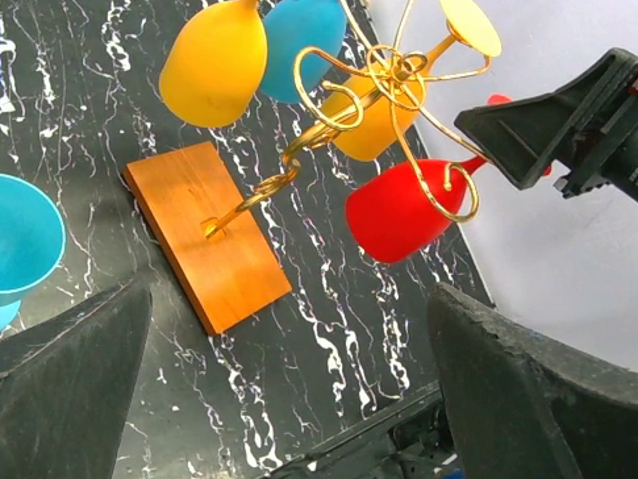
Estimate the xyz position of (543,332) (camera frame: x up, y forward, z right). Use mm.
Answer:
(-154, 884, 375)

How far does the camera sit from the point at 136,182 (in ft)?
1.807

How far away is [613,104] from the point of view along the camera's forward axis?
0.314m

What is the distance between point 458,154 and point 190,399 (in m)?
0.657

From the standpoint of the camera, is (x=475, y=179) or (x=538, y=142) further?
(x=475, y=179)

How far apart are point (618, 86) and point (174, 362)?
1.474 feet

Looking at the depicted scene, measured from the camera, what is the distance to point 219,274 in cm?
57.3

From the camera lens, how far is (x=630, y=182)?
0.337 metres

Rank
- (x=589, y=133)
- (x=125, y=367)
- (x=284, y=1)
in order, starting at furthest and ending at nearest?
(x=284, y=1)
(x=589, y=133)
(x=125, y=367)

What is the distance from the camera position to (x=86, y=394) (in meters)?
0.104

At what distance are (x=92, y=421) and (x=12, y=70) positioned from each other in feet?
1.813

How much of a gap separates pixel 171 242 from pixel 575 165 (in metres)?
0.389

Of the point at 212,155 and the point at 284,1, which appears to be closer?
the point at 284,1

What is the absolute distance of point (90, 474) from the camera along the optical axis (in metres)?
0.107

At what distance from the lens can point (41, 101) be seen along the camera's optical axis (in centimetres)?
53.7

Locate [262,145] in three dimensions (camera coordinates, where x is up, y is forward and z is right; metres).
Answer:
(0.131, 0.710, -0.079)

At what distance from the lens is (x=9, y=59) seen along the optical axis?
0.531 metres

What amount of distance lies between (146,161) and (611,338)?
2.374 feet

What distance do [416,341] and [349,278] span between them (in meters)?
0.141

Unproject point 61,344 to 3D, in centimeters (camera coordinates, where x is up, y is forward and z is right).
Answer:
(-1.9, 9.2, -4.7)

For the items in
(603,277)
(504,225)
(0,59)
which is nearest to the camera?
(0,59)

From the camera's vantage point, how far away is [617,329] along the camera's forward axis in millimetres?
801

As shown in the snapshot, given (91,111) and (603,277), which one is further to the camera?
(603,277)
